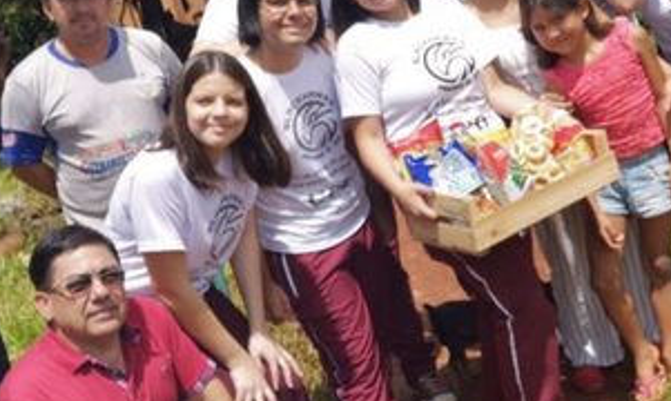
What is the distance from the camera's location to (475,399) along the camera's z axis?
4241 millimetres

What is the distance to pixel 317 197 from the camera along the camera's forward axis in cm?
351

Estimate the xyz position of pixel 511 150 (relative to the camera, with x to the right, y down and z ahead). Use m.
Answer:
(0.58, -0.16, 3.19)

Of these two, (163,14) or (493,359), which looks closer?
(493,359)

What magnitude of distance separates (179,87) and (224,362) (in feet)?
3.10

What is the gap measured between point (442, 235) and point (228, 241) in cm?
78

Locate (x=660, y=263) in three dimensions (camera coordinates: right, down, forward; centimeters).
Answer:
(126, 25, 372)

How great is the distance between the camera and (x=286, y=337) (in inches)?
212

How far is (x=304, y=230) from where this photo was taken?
352cm

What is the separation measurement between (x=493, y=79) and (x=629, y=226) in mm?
832

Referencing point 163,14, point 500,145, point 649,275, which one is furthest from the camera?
point 163,14

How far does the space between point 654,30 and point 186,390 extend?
2267 millimetres

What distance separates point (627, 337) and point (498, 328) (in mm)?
653

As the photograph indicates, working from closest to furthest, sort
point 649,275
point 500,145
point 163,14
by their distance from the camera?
point 500,145 < point 649,275 < point 163,14

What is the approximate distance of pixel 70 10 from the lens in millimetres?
3858

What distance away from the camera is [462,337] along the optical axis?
4.25 m

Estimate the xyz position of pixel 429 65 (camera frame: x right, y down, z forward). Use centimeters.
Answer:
(32, -46, 335)

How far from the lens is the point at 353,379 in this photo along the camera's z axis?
354cm

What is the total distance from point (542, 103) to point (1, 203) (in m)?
6.65

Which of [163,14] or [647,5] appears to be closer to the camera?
[647,5]

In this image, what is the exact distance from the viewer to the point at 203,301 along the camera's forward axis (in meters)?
3.38

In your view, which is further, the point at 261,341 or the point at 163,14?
the point at 163,14

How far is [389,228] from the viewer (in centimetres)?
393
